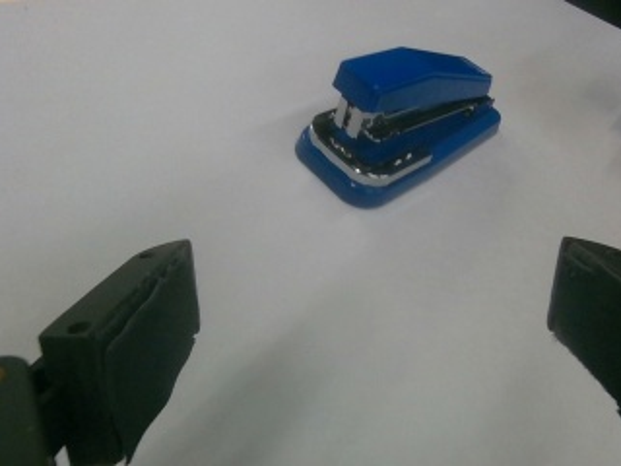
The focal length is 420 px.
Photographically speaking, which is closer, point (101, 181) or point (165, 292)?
point (165, 292)

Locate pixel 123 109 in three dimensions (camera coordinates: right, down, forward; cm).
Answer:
(-9.5, -6.3, 22.0)

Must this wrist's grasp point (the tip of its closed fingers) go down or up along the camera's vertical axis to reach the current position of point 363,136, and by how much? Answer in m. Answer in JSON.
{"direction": "up", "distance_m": 0.054}

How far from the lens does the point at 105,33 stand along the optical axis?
0.260 metres

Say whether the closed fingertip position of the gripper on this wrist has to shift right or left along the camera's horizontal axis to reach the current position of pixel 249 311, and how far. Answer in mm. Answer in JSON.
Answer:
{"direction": "left", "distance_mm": 38}

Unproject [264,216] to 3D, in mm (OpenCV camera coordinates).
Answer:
(-20, -7, 190)

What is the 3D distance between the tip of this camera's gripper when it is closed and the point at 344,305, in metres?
0.059

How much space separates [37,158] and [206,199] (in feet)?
0.249

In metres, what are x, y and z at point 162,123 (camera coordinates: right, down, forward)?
(-0.075, -0.056, 0.218)

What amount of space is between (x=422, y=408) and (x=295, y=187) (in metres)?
0.112

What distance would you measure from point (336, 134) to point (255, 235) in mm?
67

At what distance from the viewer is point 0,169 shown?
0.184 metres

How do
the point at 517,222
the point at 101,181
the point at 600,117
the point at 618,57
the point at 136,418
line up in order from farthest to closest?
the point at 618,57, the point at 600,117, the point at 517,222, the point at 101,181, the point at 136,418

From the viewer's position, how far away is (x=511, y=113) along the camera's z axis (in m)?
0.286

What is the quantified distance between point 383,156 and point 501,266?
7.7 centimetres

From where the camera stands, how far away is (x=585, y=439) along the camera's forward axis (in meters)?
0.147

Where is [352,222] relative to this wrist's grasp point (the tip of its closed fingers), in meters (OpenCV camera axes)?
(0.004, -0.012, 0.083)

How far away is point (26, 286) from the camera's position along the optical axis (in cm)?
15.3

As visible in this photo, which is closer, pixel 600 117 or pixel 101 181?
pixel 101 181

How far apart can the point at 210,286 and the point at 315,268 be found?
0.140ft

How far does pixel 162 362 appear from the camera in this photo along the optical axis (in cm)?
7.9

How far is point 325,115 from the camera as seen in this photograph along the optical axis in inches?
8.56

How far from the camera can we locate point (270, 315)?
0.525ft

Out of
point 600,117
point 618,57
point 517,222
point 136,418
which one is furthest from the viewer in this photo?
point 618,57

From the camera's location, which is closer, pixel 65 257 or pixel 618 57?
pixel 65 257

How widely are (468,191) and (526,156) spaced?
0.210 feet

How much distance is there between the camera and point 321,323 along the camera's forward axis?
161 millimetres
